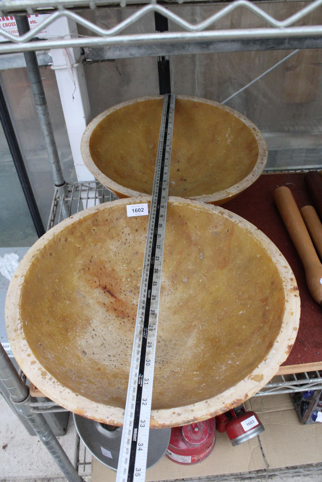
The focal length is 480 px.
Query: Need to know the nearer one: the bowl rim at (157, 415) or the bowl interior at (191, 305).
Result: the bowl rim
Query: How much is the width of the bowl interior at (191, 305)? I need it in inches. No need to be exact.
Result: 16 in
Query: would the bowl rim at (157, 415) be more than 10 in across
Result: yes
Query: How distant is the bowl rim at (157, 415) from the bowl interior at (191, 305)? I need it in inches. No need to be exact.
Result: 9 in
